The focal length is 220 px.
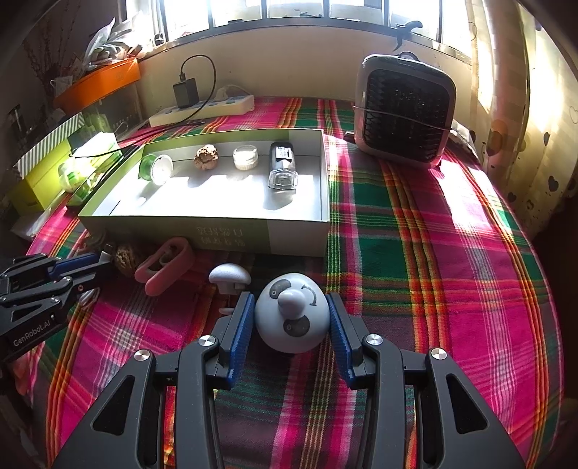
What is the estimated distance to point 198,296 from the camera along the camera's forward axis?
139 millimetres

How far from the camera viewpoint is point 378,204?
7.59 inches

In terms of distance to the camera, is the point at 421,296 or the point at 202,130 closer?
the point at 421,296

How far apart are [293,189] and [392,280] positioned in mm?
120

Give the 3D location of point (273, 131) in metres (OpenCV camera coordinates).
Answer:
(-0.015, -0.122, 0.225)

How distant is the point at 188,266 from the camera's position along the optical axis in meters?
0.15

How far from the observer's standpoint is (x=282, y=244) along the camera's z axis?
146 millimetres

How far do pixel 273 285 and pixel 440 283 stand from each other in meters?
0.12

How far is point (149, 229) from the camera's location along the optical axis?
0.15 meters

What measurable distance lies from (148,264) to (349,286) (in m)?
0.14

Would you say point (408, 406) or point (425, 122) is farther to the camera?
point (425, 122)

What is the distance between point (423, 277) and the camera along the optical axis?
0.461 feet

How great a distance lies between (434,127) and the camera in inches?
7.02

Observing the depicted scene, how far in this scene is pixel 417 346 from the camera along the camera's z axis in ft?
0.36

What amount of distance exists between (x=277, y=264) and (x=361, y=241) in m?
0.07

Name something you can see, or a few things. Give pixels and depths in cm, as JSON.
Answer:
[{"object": "shallow green box", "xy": [173, 222], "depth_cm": 14.0}, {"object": "round grey panda-face toy", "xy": [292, 319], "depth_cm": 10.2}, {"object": "small heater", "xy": [404, 112], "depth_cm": 18.4}]

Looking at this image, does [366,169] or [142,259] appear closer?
[142,259]

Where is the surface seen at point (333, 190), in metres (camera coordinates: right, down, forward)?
(0.044, -0.049, 0.206)
